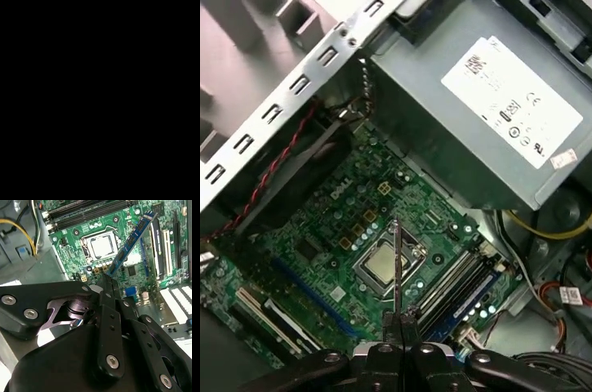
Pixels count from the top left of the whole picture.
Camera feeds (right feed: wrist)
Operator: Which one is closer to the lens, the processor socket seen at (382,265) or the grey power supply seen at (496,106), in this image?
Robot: the grey power supply
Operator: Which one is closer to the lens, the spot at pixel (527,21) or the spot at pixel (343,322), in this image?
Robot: the spot at pixel (527,21)
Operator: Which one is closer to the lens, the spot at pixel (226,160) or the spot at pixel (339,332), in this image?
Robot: the spot at pixel (226,160)
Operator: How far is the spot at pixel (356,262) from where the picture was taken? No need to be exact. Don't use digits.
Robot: three hundred twenty-one millimetres
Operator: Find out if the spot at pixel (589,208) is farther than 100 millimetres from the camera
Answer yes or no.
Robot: yes
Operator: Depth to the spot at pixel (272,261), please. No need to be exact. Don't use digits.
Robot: three hundred twelve millimetres
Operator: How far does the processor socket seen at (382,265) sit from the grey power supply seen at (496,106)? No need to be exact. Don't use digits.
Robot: one hundred ninety-one millimetres
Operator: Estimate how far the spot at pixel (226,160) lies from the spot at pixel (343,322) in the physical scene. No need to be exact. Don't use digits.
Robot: two hundred nine millimetres
